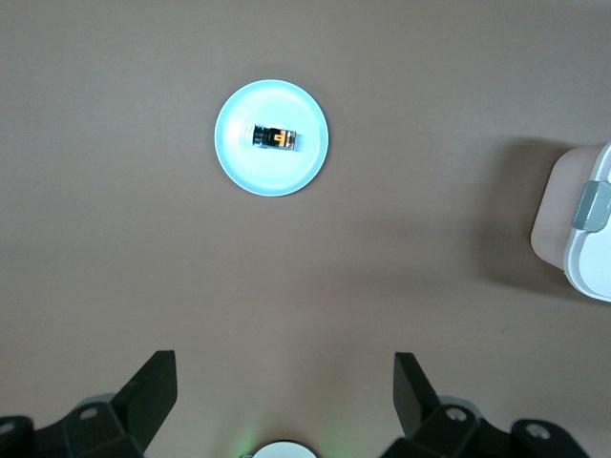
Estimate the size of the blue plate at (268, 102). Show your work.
Physical span ≈ 18.4 cm
Opposite edges: (271, 80), (271, 196)
Span in pixels = 196 − 80 = 116 px
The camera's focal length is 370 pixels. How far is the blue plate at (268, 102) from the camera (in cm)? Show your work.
Depth = focal length × physical span ÷ span in pixels = 370 × 18.4 ÷ 116 = 58.7 cm
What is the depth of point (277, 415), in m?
0.715
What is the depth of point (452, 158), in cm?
61.8
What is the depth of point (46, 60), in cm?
60.3
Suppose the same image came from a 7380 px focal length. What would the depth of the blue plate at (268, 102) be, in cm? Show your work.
Depth = focal length × physical span ÷ span in pixels = 7380 × 18.4 ÷ 116 = 1170.6 cm
